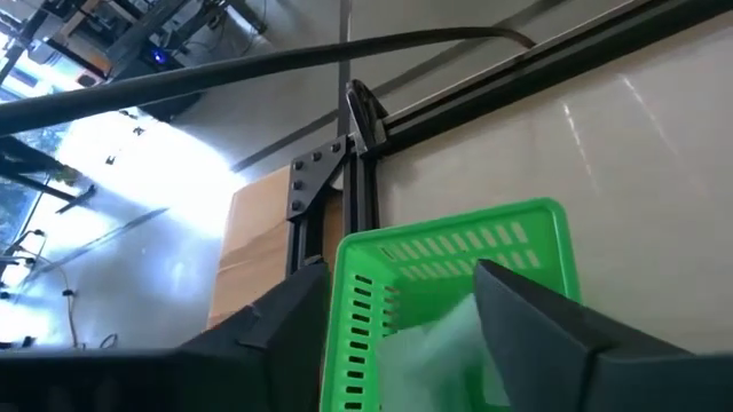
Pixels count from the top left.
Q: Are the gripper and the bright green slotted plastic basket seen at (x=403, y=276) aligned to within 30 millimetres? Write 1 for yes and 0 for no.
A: 0
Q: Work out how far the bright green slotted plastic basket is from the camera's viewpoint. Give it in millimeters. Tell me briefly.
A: About 243 millimetres.
